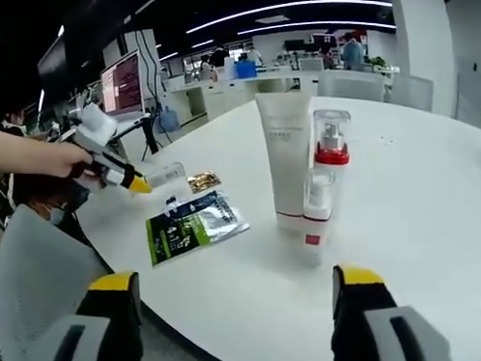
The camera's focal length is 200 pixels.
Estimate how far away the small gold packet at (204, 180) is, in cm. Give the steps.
Actual size ≈ 6.1 cm
Edge pixels: (190, 186), (216, 176)
Apparent size = √((216 - 190)² + (186 - 176)²) = 28 px
Depth = focal length × actual size / apparent size = 200 × 6.1 / 28 = 43.6 cm
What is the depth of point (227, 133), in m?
0.679
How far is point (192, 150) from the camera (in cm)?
61.2
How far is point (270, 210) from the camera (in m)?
0.323
